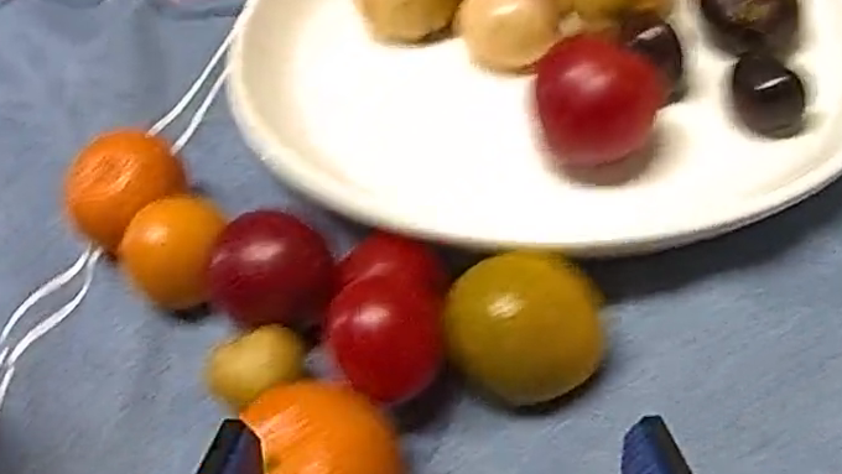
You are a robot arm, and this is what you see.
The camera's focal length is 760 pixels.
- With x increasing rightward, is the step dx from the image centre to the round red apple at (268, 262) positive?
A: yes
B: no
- B
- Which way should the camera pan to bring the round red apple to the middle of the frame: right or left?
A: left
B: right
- A
